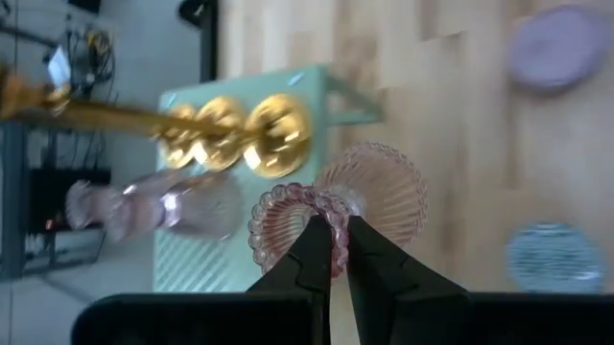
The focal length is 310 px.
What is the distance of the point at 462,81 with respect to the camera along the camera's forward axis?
1.130 ft

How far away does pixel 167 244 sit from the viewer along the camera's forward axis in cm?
32.9

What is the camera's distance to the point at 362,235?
88 mm

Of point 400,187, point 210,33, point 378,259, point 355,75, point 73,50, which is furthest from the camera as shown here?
point 73,50

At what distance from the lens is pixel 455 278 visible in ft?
1.087

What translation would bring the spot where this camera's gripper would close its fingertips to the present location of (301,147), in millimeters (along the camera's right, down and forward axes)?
(-16, -41, 126)

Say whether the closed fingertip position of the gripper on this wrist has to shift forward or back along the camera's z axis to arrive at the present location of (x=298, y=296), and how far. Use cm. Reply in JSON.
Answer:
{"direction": "back", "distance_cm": 7.3}

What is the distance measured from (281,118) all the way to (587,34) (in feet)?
0.873

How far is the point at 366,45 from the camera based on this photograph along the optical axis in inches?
16.22

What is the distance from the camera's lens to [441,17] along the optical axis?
1.193 feet

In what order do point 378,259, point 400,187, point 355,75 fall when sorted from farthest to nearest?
point 355,75 > point 400,187 > point 378,259

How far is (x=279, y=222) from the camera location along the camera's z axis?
5.13 inches

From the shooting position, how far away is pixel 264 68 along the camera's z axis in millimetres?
502

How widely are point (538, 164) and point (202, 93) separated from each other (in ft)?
1.107

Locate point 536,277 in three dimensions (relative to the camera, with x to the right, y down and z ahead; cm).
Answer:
(19.3, 8.7, 26.2)

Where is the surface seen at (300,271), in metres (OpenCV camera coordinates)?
(-0.002, 0.021, 0.067)

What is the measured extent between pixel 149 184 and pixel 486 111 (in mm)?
355

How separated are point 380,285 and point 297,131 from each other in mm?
180

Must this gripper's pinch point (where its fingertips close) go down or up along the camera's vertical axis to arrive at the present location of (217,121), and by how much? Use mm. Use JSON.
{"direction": "up", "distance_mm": 68}

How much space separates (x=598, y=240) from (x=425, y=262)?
152 millimetres

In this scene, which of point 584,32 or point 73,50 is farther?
point 73,50

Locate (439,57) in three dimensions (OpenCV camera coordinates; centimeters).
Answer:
(15.2, -13.8, 36.0)

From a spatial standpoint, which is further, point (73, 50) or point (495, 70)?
point (73, 50)

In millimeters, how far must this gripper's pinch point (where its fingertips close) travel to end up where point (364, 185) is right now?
61

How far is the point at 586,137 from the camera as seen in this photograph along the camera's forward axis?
0.284 m

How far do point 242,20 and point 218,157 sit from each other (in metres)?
0.369

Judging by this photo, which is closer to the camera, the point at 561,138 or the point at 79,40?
the point at 561,138
